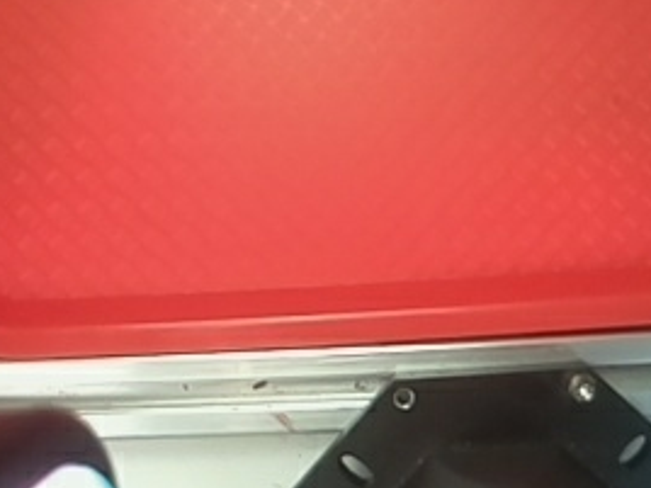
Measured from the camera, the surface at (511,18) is 29.1 centimeters away.
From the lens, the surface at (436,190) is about 29.7 centimeters away.
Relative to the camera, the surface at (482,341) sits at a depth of 29.5 centimeters.
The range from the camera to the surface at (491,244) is 29.5 centimeters.
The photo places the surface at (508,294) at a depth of 28.8 centimeters.
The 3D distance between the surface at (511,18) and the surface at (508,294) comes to 10.4 centimeters.
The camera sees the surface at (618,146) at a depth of 28.7 centimeters.
